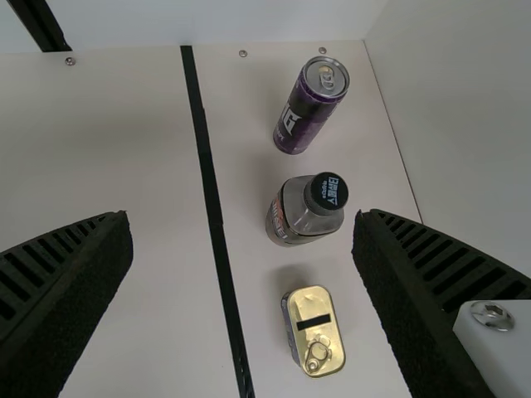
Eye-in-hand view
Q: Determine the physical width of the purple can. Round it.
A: 5 centimetres
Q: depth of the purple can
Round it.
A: 36 centimetres
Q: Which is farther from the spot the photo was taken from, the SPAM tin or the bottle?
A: the SPAM tin
